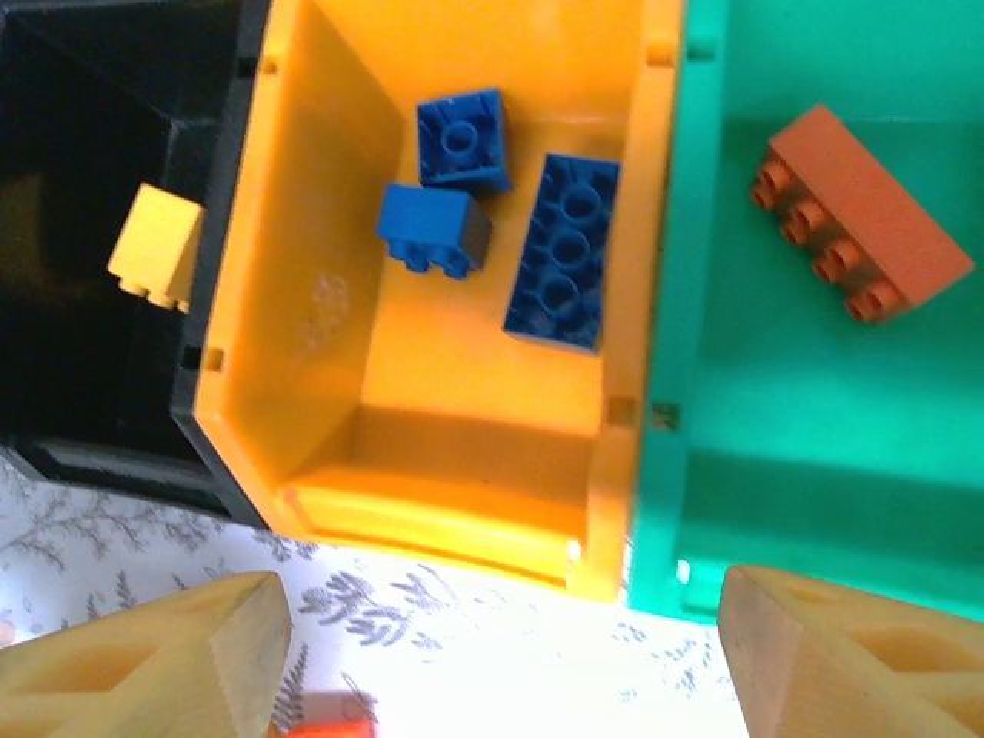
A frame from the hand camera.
With the photo rotated by one half turn, is the orange-red lego at (846, 216) to the left or right of the yellow lego at (156, 248)? left
If a robot told to pick up whichever of the yellow lego at (156, 248) or the orange-red lego at (846, 216) is on the left grabbed the wrong one, which did it grab? the orange-red lego
Suppose you trimmed away the right half of the picture. Would most of the green bin at (800, 463) remain? no
